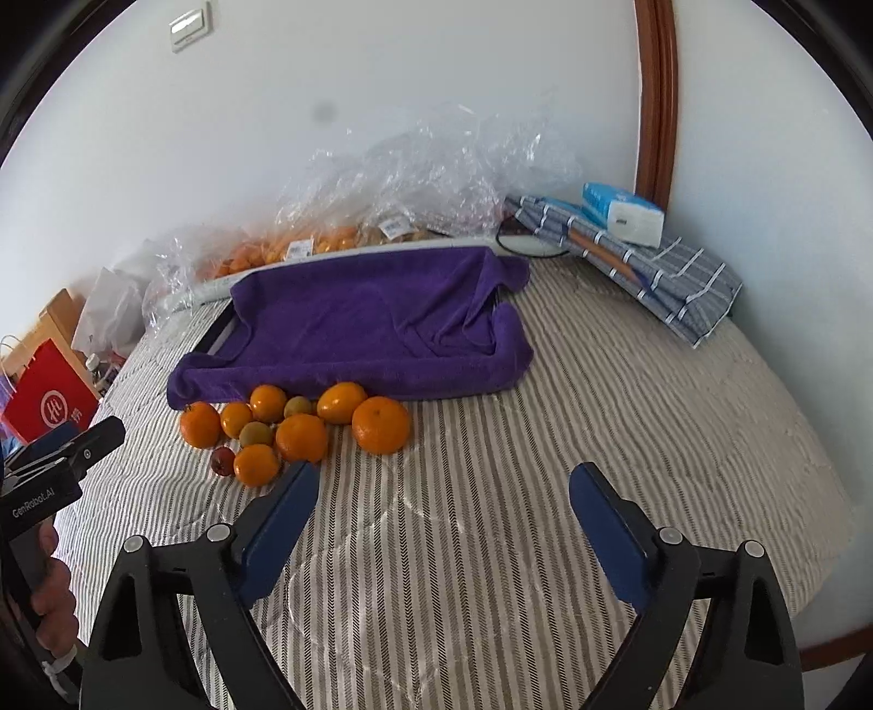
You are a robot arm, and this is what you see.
The oval orange @ column 380, row 422 less wide than 7.5 centimetres?

yes

Pick the nearer of the purple towel and the oval orange @ column 380, row 422.

the oval orange

How far is the grey checked cloth @ column 686, row 287 from where the picture was taken? No need to be exact.

30 centimetres

